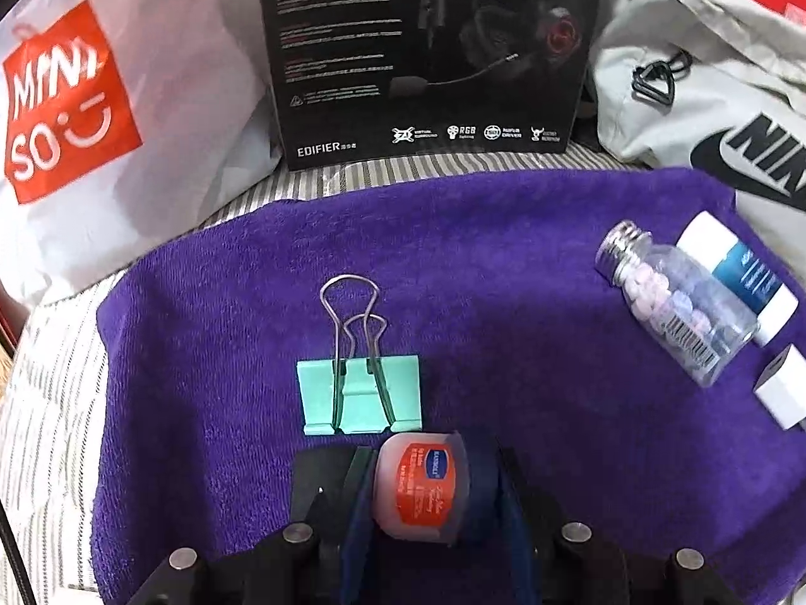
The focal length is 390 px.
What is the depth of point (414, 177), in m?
0.23
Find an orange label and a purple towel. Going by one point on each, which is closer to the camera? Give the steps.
Orange label: pixel (425, 479), depth ≈ 10.6 cm
Purple towel: pixel (530, 348), depth ≈ 15.5 cm
Comparison: 10.6 < 15.5
Closer to the camera: orange label
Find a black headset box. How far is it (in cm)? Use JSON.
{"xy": [411, 37], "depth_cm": 16.9}
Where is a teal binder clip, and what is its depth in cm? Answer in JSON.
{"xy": [372, 394], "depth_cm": 12.7}
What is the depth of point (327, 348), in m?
0.15
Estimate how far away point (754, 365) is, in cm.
15.4
